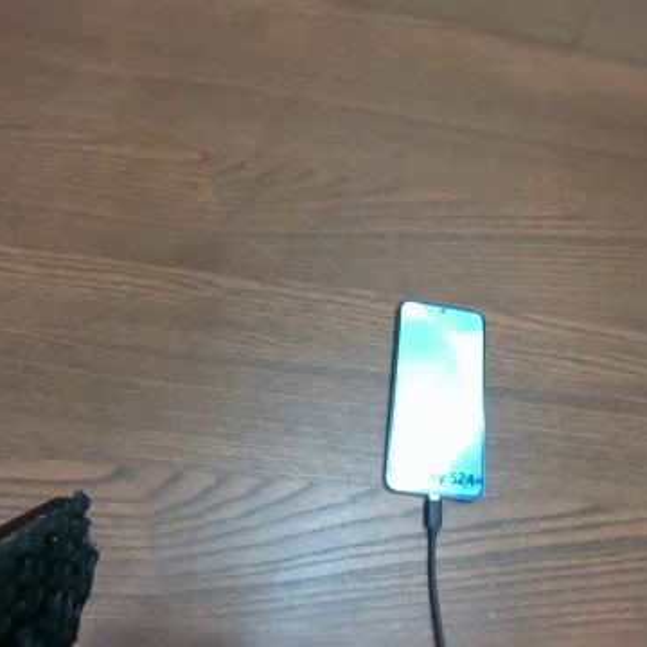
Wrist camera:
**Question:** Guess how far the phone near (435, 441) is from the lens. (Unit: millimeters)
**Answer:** 451 mm.

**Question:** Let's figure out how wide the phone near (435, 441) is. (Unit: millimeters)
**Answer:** 75 mm.

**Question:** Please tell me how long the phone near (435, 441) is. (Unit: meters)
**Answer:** 0.156 m.

